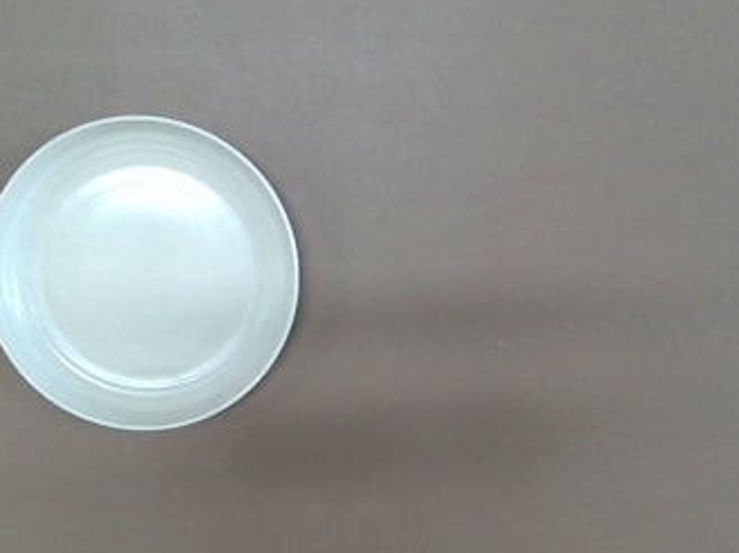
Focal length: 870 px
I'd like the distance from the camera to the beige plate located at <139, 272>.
55.5cm
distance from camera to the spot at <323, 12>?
54.3cm
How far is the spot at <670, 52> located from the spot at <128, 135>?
34.5cm
